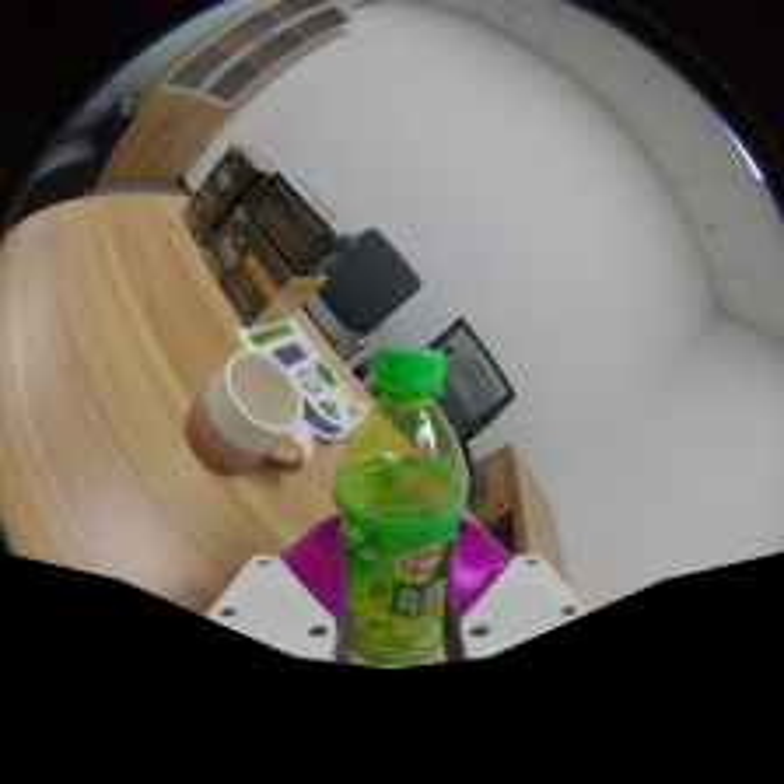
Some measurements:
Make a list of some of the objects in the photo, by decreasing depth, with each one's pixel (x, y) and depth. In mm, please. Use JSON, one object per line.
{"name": "black office chair", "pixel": [369, 281], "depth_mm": 1250}
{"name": "black office chair", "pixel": [474, 393], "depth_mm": 1122}
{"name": "wooden drawer cabinet", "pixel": [509, 502], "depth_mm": 981}
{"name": "sticker sheet", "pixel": [330, 411], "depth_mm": 409}
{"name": "dark cardboard box", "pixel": [257, 285], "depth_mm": 333}
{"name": "dark cardboard box", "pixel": [292, 218], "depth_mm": 301}
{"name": "dark cardboard box", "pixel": [239, 173], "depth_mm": 293}
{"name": "ceramic mug", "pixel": [250, 407], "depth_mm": 261}

